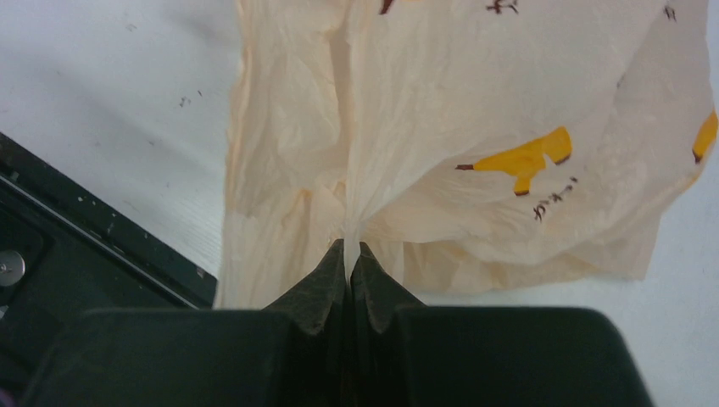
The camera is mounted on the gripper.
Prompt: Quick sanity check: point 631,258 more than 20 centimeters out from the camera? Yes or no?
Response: Yes

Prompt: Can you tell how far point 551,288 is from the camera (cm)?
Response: Somewhere near 29.5 centimeters.

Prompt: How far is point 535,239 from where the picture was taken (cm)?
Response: 28.3 centimeters or so.

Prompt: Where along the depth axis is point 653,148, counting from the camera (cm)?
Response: 28.3 centimeters, roughly.

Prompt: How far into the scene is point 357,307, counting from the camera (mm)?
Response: Estimated at 80 millimeters.

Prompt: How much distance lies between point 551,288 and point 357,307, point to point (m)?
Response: Roughly 0.270 meters in a straight line.

